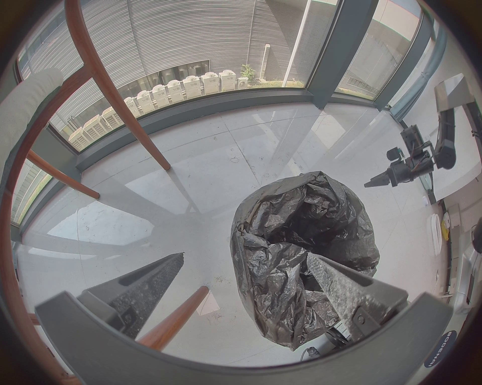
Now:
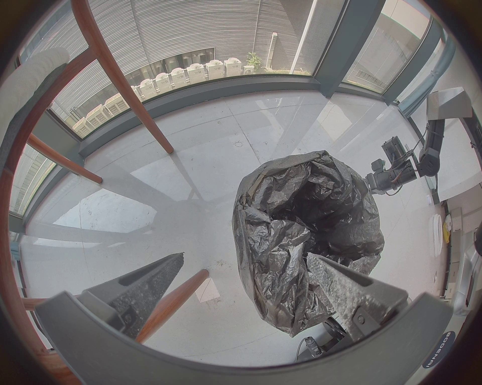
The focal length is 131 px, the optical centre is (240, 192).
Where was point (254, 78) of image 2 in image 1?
[249, 93]
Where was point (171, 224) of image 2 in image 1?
[169, 241]
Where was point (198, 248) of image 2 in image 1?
[197, 265]
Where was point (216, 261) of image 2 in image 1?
[216, 277]
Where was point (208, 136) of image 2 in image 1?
[204, 152]
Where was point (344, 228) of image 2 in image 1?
[339, 244]
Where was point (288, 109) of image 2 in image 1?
[283, 123]
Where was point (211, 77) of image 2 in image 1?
[207, 90]
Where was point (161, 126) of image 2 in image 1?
[157, 142]
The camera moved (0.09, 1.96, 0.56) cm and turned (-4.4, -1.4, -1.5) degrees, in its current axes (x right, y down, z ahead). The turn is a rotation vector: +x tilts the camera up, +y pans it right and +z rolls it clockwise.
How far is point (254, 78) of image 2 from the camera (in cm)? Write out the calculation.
In image 1: (249, 93)
Lens distortion: too large to triangulate
Depth by eye ≈ 54.3 cm
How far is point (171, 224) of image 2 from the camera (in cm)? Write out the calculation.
In image 1: (169, 241)
Lens distortion: too large to triangulate
Depth by eye ≈ 36.2 cm
